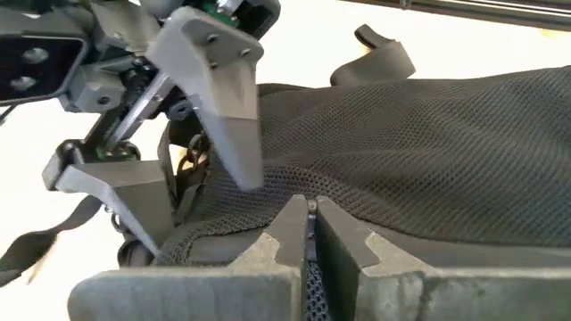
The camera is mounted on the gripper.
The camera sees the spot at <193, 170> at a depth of 7.7 inches.
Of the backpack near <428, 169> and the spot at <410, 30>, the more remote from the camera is the spot at <410, 30>.
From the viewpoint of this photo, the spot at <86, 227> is 10.1 inches away.
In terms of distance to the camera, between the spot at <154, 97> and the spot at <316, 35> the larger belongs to the spot at <316, 35>.
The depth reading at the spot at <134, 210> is 6.1 inches.
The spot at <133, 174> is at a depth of 6.5 inches.
